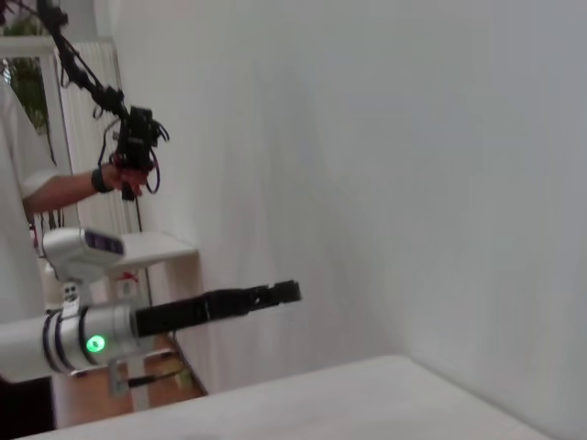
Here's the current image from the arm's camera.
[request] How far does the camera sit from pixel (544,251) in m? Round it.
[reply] 0.61
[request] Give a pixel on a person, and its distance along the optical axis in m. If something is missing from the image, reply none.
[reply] (27,182), 1.06 meters
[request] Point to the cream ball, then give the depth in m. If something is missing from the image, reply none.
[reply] none
